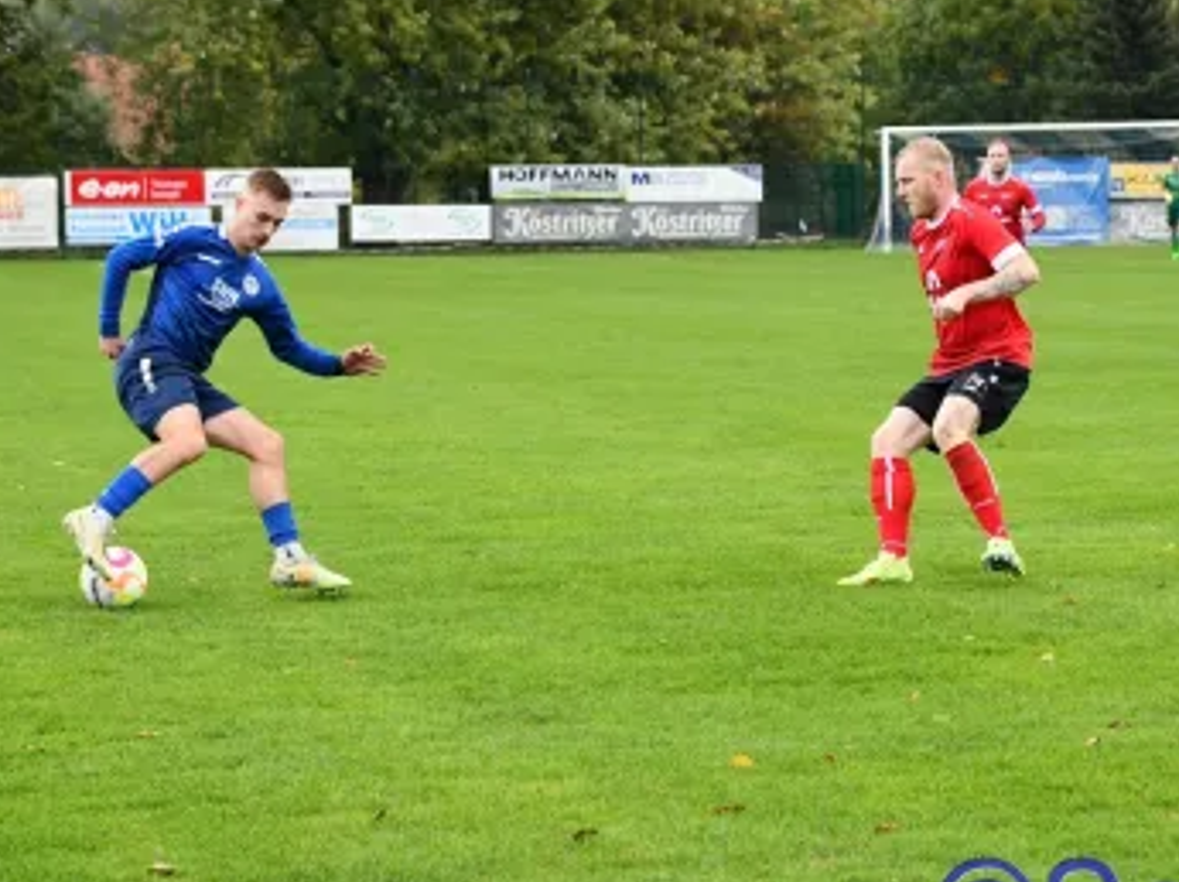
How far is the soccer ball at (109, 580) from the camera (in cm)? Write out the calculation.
Opposite edges: (77, 577), (148, 577)
Real size: about 27.7 cm
Size in pixels = 148 - 77 = 71 px
Focal length: about 2590 px
Depth = focal length * real size / size in pixels = 2590 * 27.7 / 71 = 1010.5 cm
